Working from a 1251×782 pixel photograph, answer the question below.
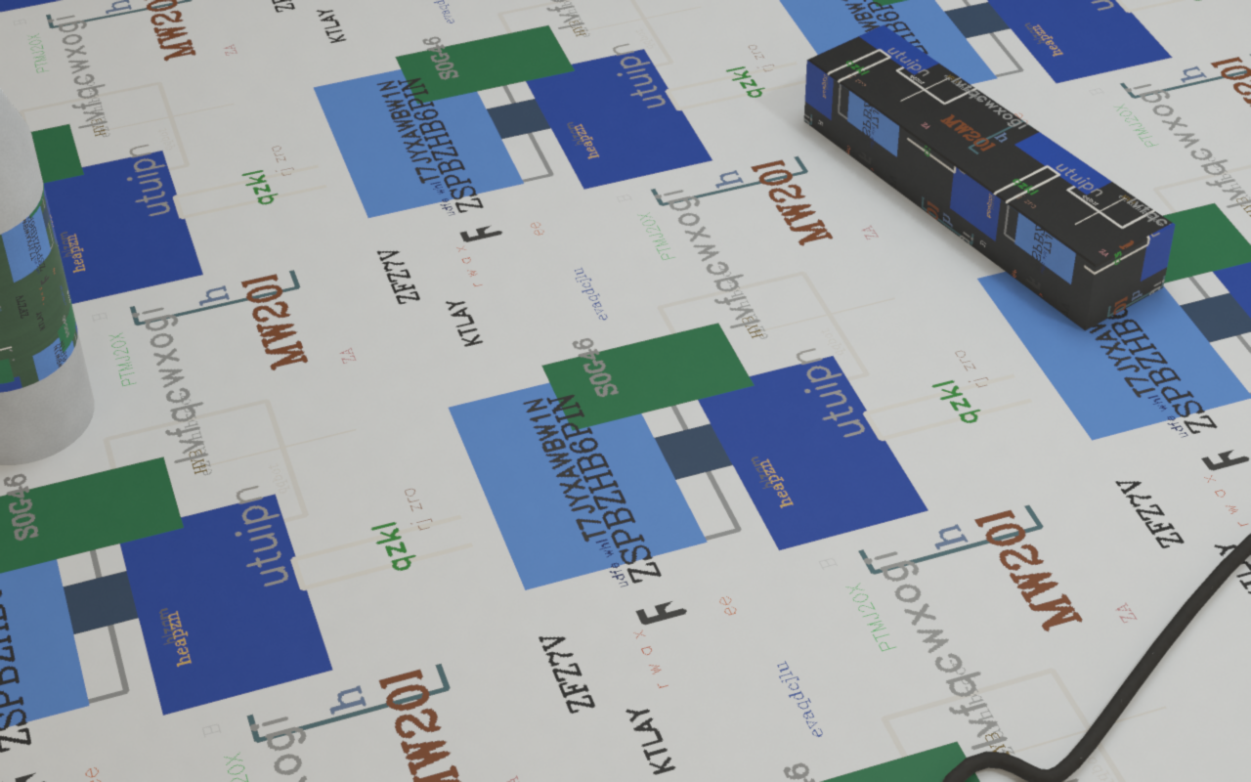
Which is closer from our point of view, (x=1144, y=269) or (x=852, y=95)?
(x=1144, y=269)

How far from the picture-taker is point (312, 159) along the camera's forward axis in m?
1.081

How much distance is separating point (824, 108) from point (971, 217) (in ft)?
0.333

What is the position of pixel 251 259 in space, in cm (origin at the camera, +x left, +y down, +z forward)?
(16.7, -5.9, 102.8)

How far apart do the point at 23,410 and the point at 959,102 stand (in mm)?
434

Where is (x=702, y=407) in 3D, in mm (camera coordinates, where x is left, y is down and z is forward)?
(-32, 7, 953)

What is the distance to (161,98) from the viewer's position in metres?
1.118

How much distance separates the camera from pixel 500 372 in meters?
0.971

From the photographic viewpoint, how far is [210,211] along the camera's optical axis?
1.053 metres

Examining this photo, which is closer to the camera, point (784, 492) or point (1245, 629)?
point (1245, 629)

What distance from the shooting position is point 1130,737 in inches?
32.46

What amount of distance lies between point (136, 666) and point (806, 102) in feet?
1.400

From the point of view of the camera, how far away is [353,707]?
2.755 ft

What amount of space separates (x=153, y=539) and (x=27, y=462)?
0.072 meters

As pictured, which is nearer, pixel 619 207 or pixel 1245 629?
pixel 1245 629

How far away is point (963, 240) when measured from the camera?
3.379 ft

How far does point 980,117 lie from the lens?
1035 millimetres
